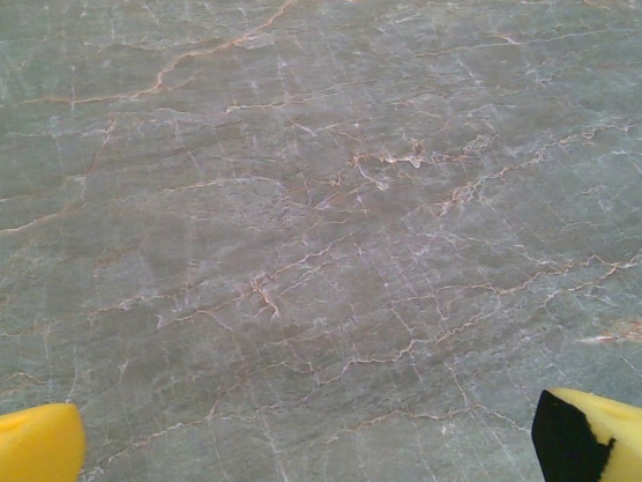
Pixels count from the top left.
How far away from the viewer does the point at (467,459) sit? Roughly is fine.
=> 163 mm
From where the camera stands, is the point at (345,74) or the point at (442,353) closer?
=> the point at (442,353)
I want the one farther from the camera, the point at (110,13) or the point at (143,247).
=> the point at (110,13)
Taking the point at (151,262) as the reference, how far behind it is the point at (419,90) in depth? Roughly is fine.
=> 75 mm
